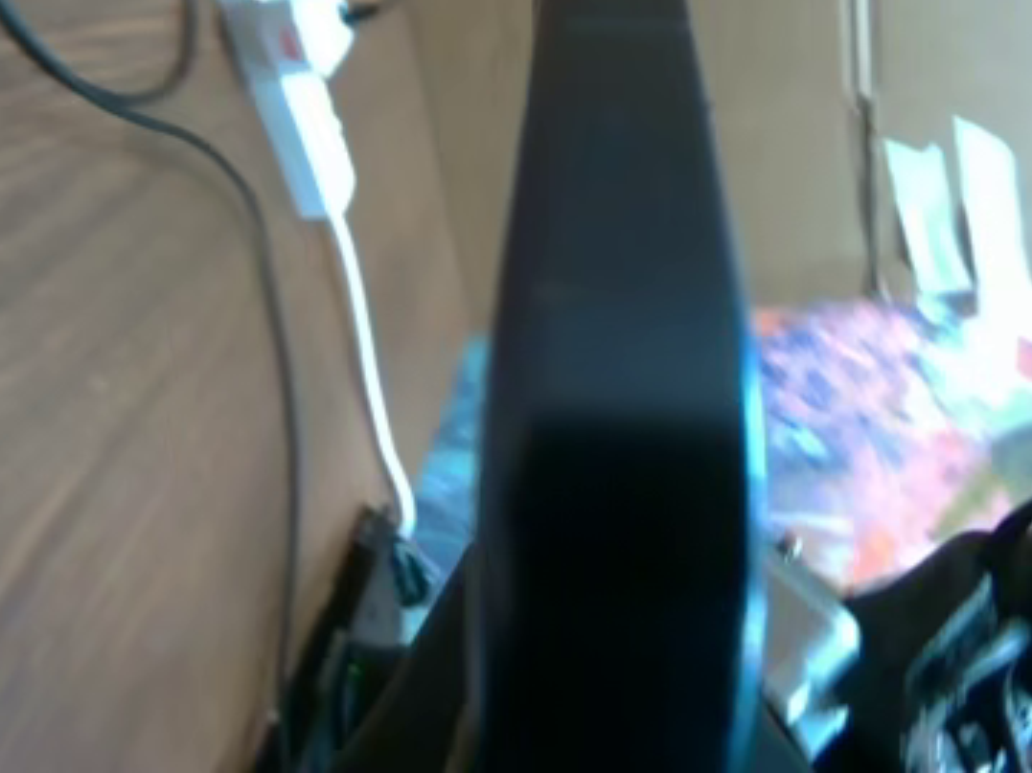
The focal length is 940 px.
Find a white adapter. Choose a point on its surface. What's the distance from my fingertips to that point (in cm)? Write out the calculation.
Where the fingertips would meet: at (525, 588), depth: about 9.5 cm
White adapter: at (286, 10), depth: about 52.5 cm
Forward = object depth - fingertip depth = 52.5 - 9.5 = 43.0 cm
Right of the fingertips: about -13.9 cm
Down from the fingertips: about -17.3 cm
Total distance = sqrt(forward^2 + right^2 + down^2) = sqrt(43.0^2 + (-13.9)^2 + (-17.3)^2) = 48.4 cm
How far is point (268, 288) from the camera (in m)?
0.561
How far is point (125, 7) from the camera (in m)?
0.443
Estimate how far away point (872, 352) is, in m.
1.017
